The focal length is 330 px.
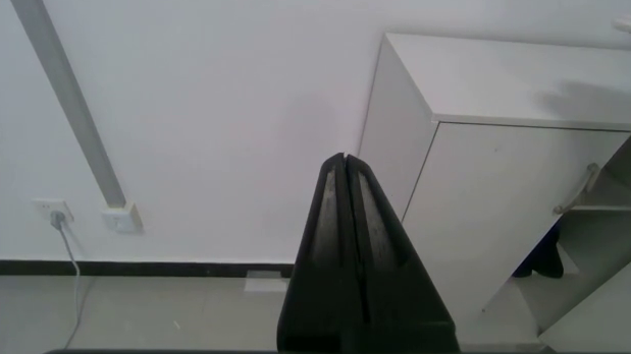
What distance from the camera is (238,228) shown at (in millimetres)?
895

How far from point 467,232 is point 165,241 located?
783mm

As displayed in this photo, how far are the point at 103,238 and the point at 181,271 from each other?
231 millimetres

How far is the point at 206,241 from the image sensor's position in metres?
0.930

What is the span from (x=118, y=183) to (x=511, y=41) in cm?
86.8

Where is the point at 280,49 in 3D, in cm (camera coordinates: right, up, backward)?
(-6.1, 22.5, -58.5)

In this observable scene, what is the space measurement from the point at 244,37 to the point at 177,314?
784 millimetres

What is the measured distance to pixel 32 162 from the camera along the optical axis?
73.2 cm

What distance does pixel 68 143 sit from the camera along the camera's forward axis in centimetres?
69.7

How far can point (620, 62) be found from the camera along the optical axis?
0.535m

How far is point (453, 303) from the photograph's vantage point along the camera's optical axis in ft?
2.106

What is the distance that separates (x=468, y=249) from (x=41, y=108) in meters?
0.818

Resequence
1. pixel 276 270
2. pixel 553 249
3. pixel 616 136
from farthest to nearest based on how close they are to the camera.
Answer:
1. pixel 276 270
2. pixel 553 249
3. pixel 616 136

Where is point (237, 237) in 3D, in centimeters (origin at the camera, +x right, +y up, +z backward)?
(-21.7, -16.7, -92.1)

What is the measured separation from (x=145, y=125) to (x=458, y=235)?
0.614m

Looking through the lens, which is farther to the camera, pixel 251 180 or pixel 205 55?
pixel 251 180

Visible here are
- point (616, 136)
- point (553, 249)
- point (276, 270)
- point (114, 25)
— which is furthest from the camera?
point (276, 270)

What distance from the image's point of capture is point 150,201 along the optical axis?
2.679 ft

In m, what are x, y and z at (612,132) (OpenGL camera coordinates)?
(0.341, 0.051, -0.377)

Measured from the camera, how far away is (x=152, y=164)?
739mm

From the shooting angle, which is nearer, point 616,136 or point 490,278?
point 616,136

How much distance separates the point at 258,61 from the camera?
0.597 metres

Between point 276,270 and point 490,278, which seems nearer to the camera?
point 490,278
